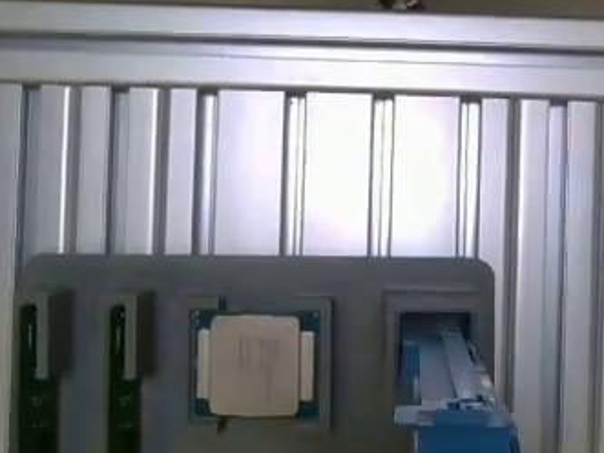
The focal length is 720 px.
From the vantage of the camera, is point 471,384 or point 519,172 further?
point 519,172

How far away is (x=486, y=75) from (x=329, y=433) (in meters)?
0.172

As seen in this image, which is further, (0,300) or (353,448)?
(0,300)

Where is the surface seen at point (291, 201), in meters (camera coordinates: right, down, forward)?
(-0.004, -0.011, 0.325)

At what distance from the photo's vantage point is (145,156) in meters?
0.332

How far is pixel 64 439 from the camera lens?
326 millimetres

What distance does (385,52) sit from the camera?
12.65 inches

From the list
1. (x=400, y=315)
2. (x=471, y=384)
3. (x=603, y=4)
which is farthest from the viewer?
(x=603, y=4)

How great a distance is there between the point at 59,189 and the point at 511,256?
204 mm

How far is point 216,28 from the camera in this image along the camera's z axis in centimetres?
32.7

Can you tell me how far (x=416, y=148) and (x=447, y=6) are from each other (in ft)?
2.910

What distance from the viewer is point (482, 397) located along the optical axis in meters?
0.142

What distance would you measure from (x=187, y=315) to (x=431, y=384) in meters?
0.178

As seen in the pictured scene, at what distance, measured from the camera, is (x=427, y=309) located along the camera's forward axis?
0.913 feet

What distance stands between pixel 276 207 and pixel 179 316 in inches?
2.47

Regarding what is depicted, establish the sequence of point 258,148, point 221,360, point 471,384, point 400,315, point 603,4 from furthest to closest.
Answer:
point 603,4
point 258,148
point 221,360
point 400,315
point 471,384

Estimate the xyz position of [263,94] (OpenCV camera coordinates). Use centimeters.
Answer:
(-1.6, -5.9, 32.6)

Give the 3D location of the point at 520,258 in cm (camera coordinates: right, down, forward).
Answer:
(9.8, 1.4, 31.1)

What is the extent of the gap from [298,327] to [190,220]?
71 millimetres

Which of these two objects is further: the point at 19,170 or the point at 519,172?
the point at 19,170

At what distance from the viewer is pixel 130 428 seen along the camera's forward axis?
1.032ft

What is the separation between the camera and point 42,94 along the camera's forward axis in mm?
337

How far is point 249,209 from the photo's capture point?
1.069 ft
